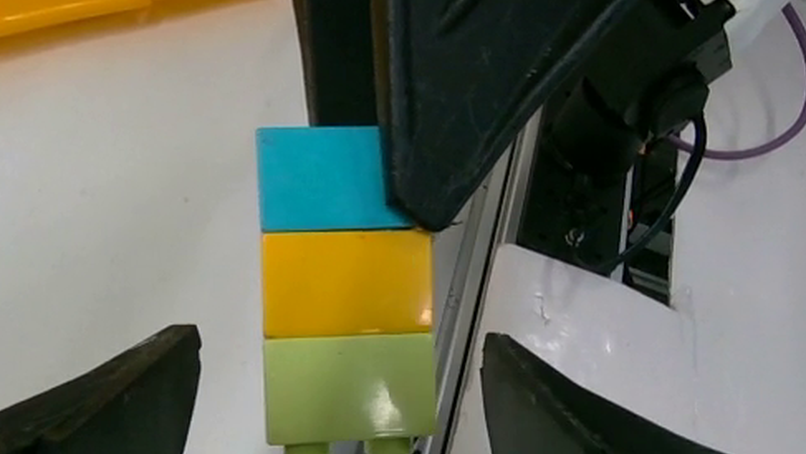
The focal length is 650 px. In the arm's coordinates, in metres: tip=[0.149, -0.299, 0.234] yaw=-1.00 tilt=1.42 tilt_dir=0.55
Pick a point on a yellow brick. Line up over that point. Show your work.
Yellow brick: at (331, 284)
Going straight down, the gripper lands at: (336, 347)
Error right in the picture ~ -0.006 m
Error up in the picture ~ -0.003 m
Picture right, in the arm's axes = (cos(yaw), sin(yaw)) = (cos(-1.00), sin(-1.00)) = (0.540, -0.841)
Picture up, in the arm's axes = (-sin(yaw), cos(yaw)) = (0.841, 0.540)
Move = error right * picture right + error up * picture up = -0.006 * (0.540, -0.841) + (-0.003) * (0.841, 0.540) = (-0.006, 0.003) m
New position = tip + move = (0.149, -0.299) + (-0.006, 0.003) = (0.143, -0.296) m
Distance to move = sqrt((-0.006)**2 + 0.003**2) = 0.007 m
Already lined up (within 0.02 m)? 0.007 < 0.02, so yes
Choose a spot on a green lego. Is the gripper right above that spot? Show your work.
Green lego: at (364, 388)
Going straight down, the gripper lands at: (336, 347)
Error right in the picture ~ 0.002 m
Error up in the picture ~ -0.019 m
Picture right, in the arm's axes = (cos(yaw), sin(yaw)) = (cos(-1.00), sin(-1.00)) = (0.540, -0.841)
Picture up, in the arm's axes = (-sin(yaw), cos(yaw)) = (0.841, 0.540)
Move = error right * picture right + error up * picture up = 0.002 * (0.540, -0.841) + (-0.019) * (0.841, 0.540) = (-0.015, -0.012) m
New position = tip + move = (0.149, -0.299) + (-0.015, -0.012) = (0.134, -0.311) m
Distance to move = sqrt((-0.015)**2 + (-0.012)**2) = 0.019 m
Lined up (within 0.02 m)? 0.019 < 0.02, so yes
